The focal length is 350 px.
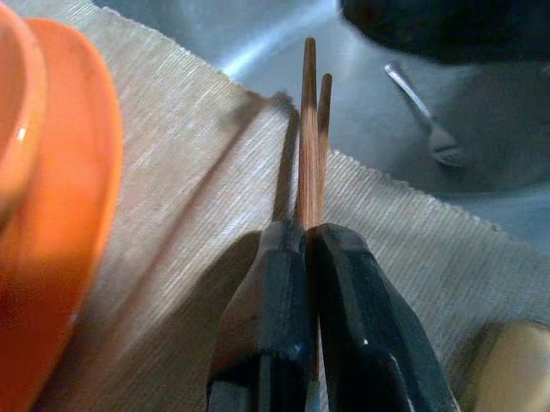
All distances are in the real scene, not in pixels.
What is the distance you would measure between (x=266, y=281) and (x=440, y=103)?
38.1 centimetres

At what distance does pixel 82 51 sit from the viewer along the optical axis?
0.535 feet

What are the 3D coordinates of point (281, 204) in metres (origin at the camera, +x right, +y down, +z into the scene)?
(0.001, -0.001, 0.120)

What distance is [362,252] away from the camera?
0.08 m

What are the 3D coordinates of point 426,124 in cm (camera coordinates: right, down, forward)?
(15.6, -9.1, 36.9)

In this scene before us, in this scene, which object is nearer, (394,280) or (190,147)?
(394,280)

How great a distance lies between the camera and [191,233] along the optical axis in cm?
11.9

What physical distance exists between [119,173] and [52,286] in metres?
0.05

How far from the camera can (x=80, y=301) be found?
0.11 m

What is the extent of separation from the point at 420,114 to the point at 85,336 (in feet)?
1.22

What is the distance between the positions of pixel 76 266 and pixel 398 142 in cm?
32.6

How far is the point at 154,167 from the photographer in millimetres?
137

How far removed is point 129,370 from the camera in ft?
0.33

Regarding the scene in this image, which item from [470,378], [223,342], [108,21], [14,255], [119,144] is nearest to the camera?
[223,342]

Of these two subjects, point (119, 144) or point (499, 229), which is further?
point (119, 144)

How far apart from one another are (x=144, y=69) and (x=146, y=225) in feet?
0.28

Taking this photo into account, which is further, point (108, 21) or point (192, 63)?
point (108, 21)

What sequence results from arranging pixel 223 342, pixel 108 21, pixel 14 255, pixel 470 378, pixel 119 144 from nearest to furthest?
pixel 223 342 → pixel 470 378 → pixel 14 255 → pixel 119 144 → pixel 108 21

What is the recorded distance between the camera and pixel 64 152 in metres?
0.14

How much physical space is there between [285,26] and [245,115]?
368 millimetres

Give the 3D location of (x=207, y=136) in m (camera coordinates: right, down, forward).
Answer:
(-0.029, -0.029, 0.140)

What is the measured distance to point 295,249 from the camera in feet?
0.26

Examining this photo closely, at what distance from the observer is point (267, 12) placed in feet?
1.41
